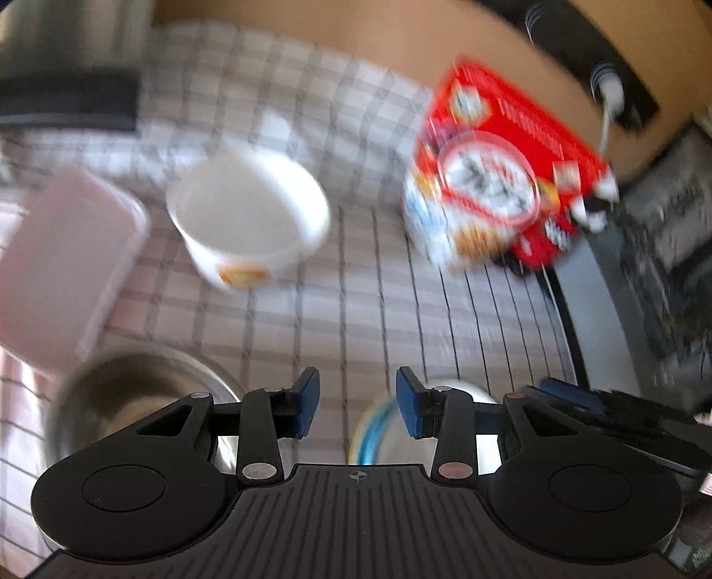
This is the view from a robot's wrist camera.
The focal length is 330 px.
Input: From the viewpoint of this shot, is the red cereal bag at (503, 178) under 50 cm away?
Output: Yes
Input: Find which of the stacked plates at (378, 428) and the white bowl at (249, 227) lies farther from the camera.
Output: white bowl
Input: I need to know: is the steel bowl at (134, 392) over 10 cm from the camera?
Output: Yes
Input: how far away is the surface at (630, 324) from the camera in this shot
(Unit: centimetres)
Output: 35.8
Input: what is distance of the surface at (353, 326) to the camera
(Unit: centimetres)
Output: 35.0
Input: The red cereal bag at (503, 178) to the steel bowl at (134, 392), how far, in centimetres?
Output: 44.0
